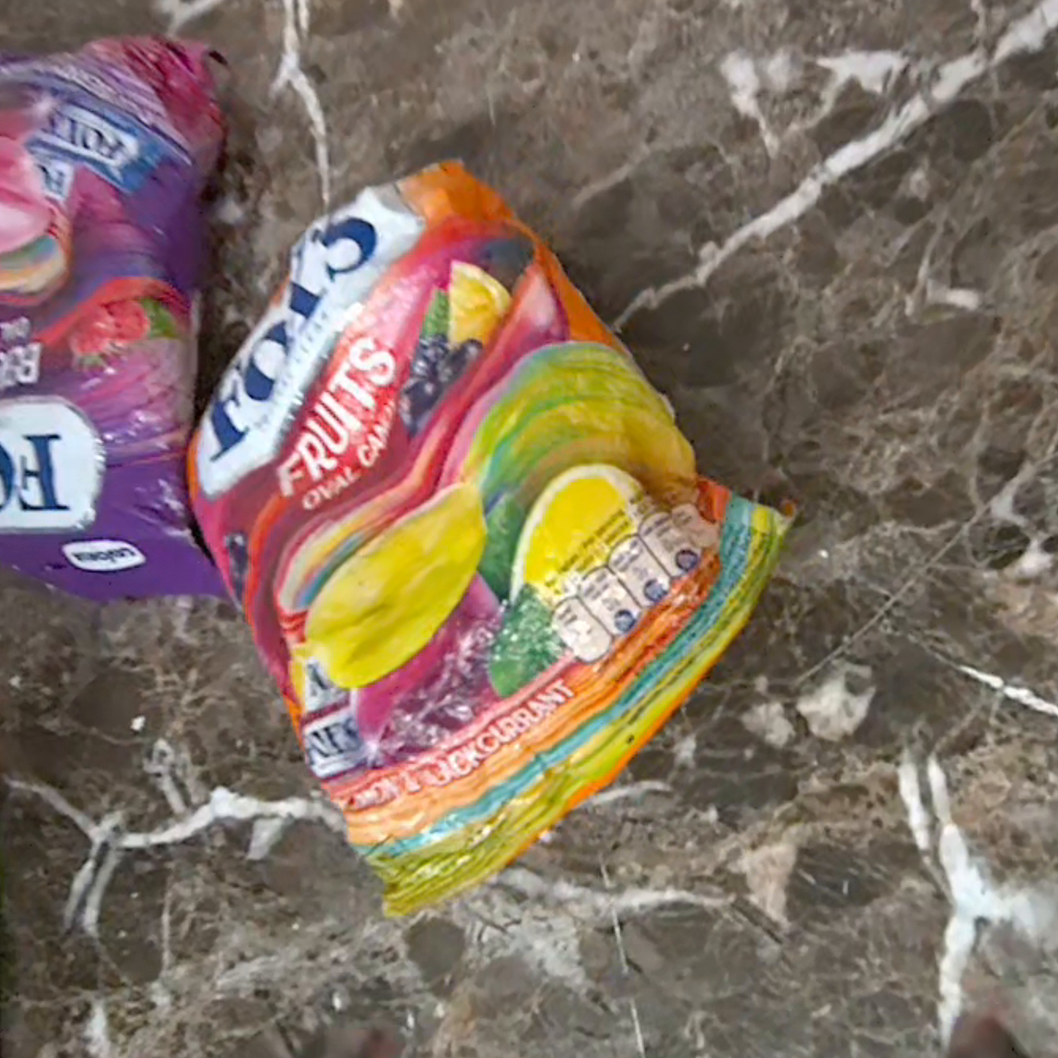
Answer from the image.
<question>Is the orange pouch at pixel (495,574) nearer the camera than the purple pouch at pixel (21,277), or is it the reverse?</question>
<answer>orange pouch</answer>
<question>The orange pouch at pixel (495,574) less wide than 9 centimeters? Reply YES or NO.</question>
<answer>NO</answer>
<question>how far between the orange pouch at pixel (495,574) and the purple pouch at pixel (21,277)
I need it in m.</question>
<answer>0.183</answer>
